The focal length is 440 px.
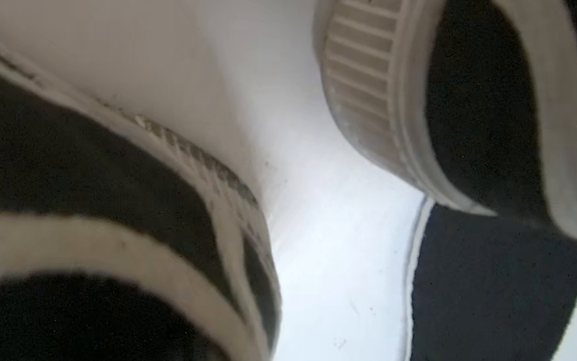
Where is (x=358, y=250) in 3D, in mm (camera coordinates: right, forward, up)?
(25, 195, -24)

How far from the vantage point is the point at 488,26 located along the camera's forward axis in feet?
0.317

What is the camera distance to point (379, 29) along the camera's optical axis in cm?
11.8

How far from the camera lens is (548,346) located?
0.265 m

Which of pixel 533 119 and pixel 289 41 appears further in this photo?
pixel 289 41

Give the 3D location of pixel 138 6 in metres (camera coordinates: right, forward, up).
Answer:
(-0.043, 0.117, 0.047)

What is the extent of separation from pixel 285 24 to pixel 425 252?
0.106 meters

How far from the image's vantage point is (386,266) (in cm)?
20.5

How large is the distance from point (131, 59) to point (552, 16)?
3.86 inches

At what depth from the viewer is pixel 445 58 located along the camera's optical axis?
105mm

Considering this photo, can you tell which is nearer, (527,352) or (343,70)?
(343,70)

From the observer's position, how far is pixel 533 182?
9.8 cm

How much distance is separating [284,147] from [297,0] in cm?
4.7

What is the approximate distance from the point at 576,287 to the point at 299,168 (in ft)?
0.520

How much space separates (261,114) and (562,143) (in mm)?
82

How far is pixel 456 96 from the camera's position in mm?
105

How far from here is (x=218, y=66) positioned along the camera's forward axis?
13.6 cm

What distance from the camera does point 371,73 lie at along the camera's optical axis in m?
0.121

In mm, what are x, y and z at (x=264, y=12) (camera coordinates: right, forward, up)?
(-8, 133, 48)

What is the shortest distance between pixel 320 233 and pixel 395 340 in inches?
2.89

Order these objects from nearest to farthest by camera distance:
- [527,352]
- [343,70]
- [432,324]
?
[343,70]
[432,324]
[527,352]

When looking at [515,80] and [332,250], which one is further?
[332,250]

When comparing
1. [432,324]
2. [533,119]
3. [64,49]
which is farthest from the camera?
[432,324]
